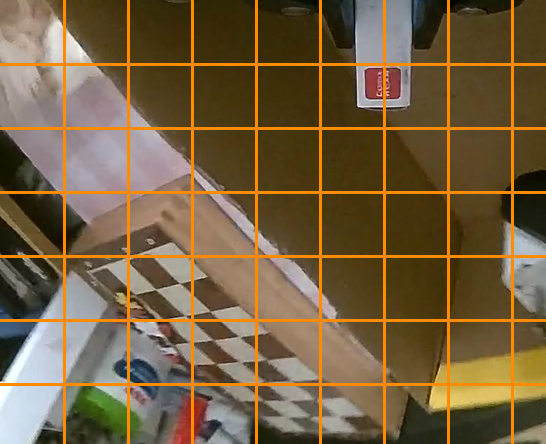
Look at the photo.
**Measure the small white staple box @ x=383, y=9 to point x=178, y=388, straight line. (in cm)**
52.3 cm

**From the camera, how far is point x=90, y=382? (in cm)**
50.8 cm

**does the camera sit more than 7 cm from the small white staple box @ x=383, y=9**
yes

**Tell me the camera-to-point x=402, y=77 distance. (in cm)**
12.8 cm

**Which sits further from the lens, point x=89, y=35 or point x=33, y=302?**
point x=33, y=302

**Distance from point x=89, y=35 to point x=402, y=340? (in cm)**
16.7 cm

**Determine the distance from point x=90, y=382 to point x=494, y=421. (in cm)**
38.0 cm

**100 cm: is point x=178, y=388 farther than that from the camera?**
no

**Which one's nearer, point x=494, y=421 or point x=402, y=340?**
point x=402, y=340

